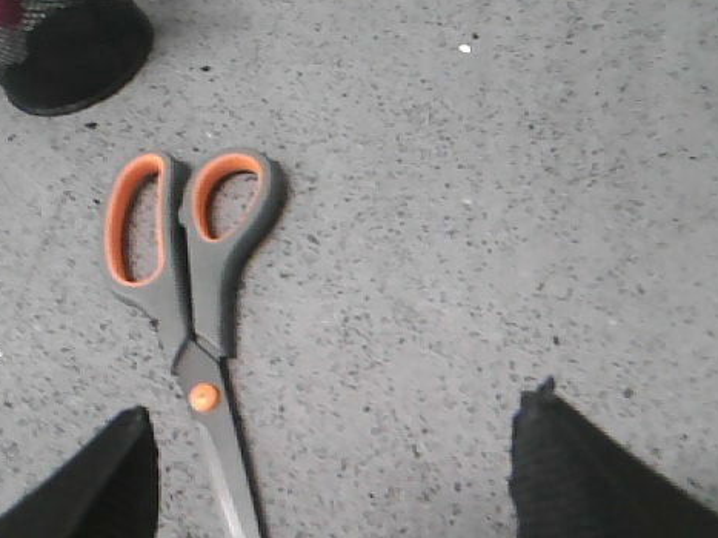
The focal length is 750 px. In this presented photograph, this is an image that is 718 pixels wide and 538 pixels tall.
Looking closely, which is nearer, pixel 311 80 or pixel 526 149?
pixel 526 149

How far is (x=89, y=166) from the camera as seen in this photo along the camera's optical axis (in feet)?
1.149

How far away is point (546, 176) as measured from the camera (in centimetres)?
29.1

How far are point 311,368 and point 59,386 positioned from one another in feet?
0.330

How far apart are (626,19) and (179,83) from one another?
0.684 feet

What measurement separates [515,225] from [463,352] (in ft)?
0.181

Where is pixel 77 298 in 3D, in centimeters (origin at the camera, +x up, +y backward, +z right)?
(-1.2, -31.1, -11.7)

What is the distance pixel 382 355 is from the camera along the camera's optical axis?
26.7 centimetres

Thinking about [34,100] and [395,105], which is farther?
[34,100]

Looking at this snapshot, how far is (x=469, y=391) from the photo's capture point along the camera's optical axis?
253 millimetres

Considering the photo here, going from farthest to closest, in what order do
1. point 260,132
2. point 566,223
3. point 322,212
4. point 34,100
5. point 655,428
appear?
point 34,100, point 260,132, point 322,212, point 566,223, point 655,428

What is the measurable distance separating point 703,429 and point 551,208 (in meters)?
0.093

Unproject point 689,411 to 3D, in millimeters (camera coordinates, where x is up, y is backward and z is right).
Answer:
(-43, -235, 101)

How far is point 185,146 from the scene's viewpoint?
344 millimetres

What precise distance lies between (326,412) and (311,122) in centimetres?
13.8

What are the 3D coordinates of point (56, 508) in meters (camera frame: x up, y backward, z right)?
(-0.026, -0.084, -0.034)

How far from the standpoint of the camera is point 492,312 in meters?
0.266

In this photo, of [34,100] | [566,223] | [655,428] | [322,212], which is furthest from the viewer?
[34,100]

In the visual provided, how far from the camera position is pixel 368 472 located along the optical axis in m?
0.246

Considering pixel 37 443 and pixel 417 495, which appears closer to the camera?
pixel 417 495

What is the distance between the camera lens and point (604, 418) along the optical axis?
0.239 metres

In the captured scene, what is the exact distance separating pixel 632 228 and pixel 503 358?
6.8 cm

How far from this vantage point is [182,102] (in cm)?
36.1
